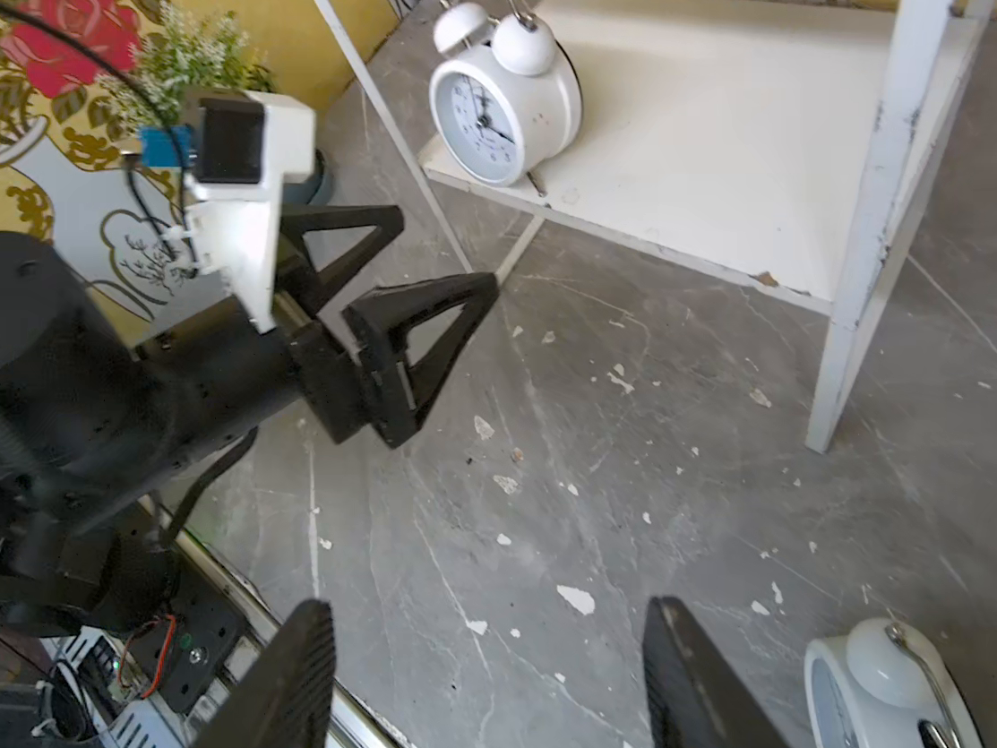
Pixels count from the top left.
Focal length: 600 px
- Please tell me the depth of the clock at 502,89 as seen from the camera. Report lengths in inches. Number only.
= 12.6
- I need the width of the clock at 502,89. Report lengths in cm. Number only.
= 8.1
